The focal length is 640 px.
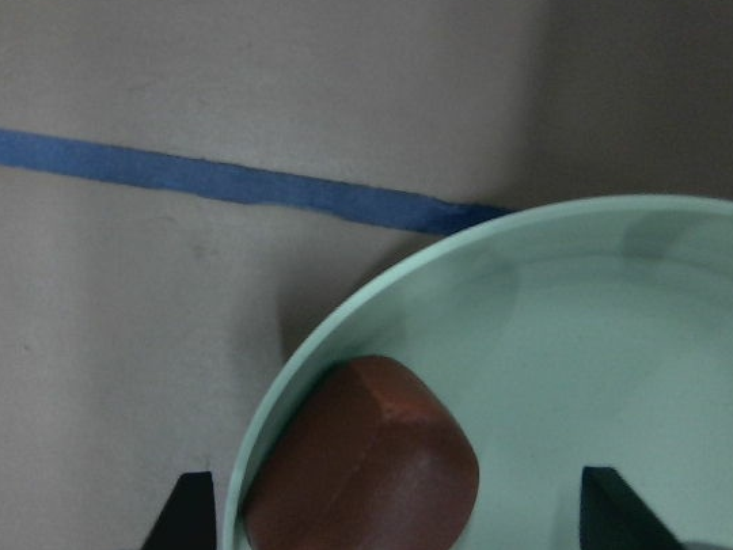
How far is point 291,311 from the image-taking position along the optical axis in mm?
179

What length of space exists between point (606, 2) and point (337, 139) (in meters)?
0.074

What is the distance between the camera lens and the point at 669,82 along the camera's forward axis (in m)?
0.159

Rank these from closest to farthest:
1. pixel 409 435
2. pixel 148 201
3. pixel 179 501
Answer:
pixel 179 501, pixel 409 435, pixel 148 201

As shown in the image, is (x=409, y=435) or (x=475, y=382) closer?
(x=409, y=435)

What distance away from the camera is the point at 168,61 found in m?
0.164

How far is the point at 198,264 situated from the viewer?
6.93 inches

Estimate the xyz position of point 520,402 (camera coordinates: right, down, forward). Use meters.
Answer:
(0.044, 0.036, 0.182)

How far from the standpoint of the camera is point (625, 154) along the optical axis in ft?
0.540

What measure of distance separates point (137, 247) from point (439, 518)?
0.107 m

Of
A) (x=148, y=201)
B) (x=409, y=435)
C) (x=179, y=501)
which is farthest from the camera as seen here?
(x=148, y=201)

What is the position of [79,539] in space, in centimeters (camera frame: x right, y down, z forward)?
(-9.1, 8.4, 20.1)

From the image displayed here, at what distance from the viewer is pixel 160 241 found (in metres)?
0.175

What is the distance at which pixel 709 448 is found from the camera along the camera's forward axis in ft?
0.600

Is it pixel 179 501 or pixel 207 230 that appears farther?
pixel 207 230

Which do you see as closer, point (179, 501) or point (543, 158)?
point (179, 501)

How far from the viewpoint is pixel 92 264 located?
17.7 cm

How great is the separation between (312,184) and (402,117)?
0.096 ft

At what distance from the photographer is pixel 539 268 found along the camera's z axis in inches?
6.48

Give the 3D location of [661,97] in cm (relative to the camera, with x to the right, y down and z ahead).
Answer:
(7.4, -4.5, 16.0)

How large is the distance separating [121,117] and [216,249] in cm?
4.3

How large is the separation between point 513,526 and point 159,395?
112 millimetres

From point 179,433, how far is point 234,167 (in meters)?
0.082
